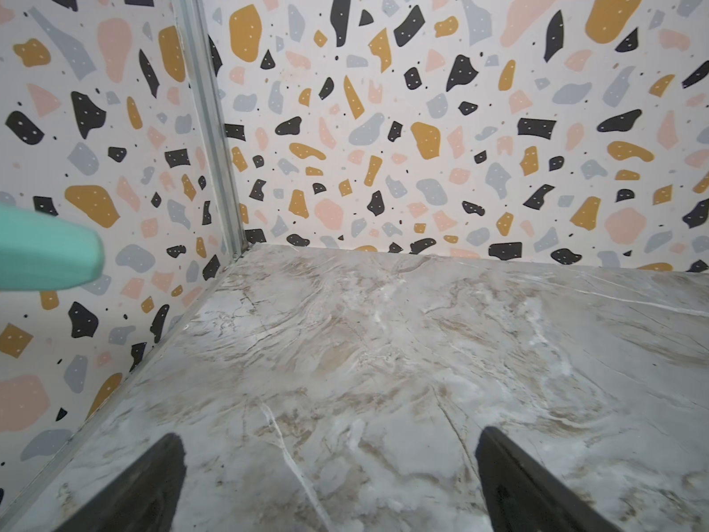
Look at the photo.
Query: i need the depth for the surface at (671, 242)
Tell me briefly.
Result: Looks like 54.4 centimetres.
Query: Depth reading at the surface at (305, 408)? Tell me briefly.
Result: Its depth is about 29.4 centimetres.
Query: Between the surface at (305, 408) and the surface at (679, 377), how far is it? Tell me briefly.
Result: It's about 40.1 centimetres.
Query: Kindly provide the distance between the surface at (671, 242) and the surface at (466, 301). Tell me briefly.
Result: My estimate is 38.3 centimetres.
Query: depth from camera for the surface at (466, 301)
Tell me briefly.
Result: It's roughly 45.1 centimetres from the lens.
